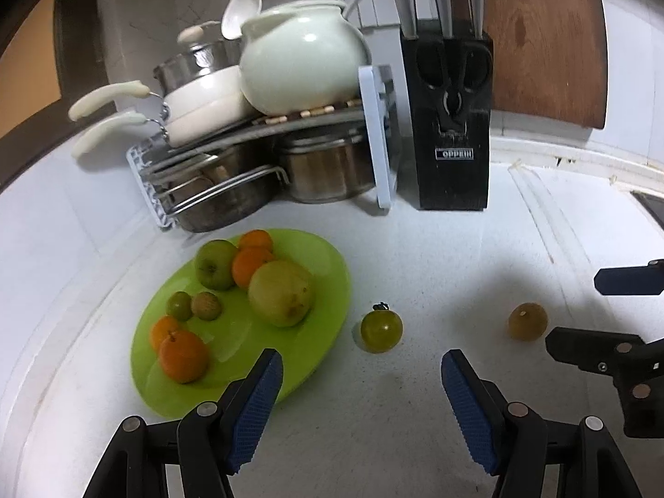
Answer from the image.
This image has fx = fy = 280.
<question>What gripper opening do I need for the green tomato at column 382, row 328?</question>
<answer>2.7 cm</answer>
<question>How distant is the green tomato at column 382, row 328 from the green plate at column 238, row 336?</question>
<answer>11.9 cm</answer>
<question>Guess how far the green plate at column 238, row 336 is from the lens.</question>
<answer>21.3 cm</answer>
